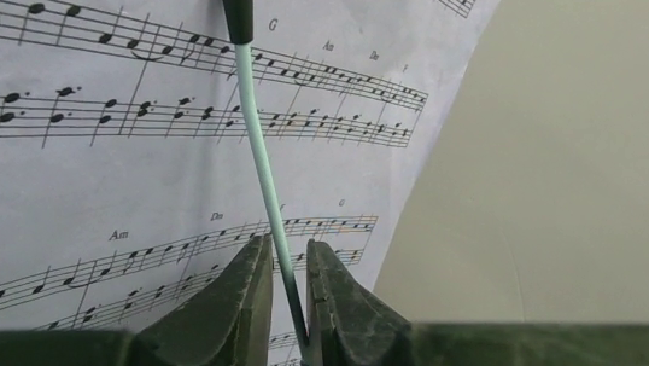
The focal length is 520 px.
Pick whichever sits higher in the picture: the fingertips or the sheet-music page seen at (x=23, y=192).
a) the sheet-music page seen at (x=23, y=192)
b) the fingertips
a) the sheet-music page seen at (x=23, y=192)
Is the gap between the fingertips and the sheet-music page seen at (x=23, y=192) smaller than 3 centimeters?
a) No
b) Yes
a) No
